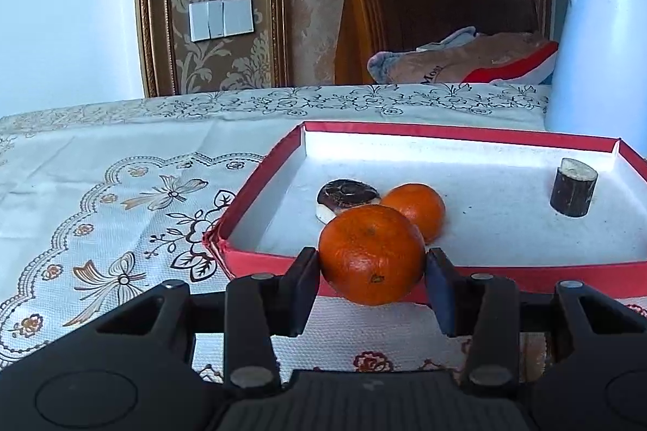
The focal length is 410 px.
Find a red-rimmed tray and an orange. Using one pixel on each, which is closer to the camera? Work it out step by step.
Red-rimmed tray: at (492, 176), depth ≈ 34.7 cm
Orange: at (371, 250), depth ≈ 14.1 cm
Depths: 14.1 < 34.7
Closer: orange
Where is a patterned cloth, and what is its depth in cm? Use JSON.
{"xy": [69, 210], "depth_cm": 27.9}
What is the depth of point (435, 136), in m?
0.37
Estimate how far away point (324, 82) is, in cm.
129.5
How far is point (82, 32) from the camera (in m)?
0.68
